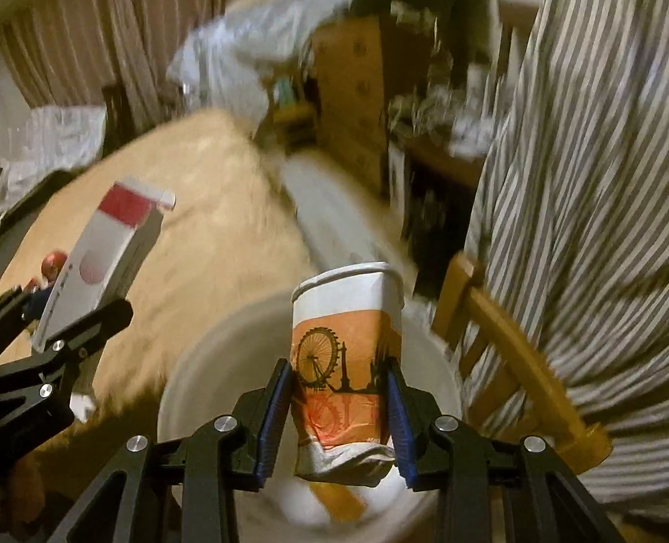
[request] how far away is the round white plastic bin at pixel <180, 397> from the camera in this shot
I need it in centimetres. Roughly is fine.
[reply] 25
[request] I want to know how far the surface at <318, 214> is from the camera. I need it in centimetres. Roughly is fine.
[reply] 136
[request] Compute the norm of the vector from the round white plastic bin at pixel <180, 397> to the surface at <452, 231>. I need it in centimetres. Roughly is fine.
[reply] 67
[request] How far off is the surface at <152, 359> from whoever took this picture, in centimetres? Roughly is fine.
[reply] 30
